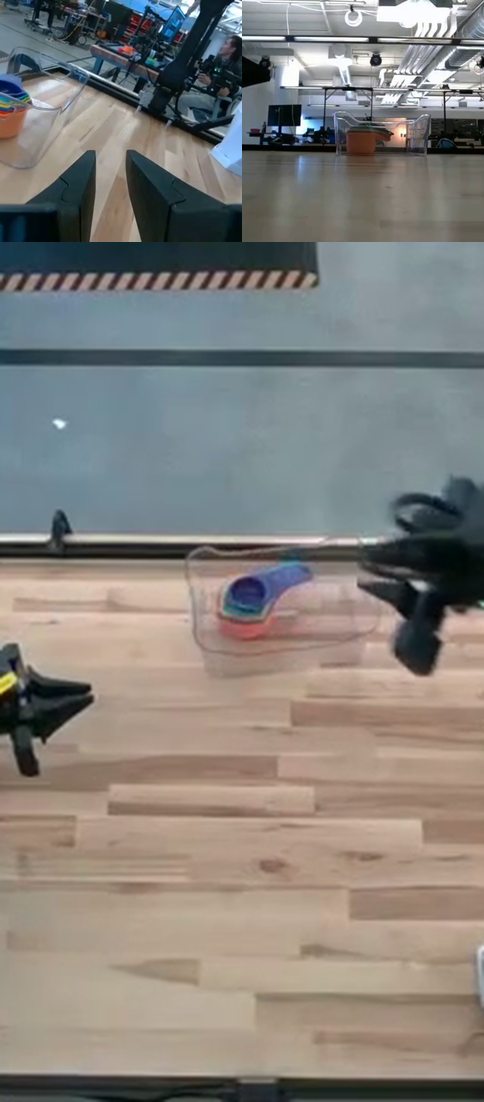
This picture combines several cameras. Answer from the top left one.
* **fingertips → the basket at (28, 144) (meters):** 0.252
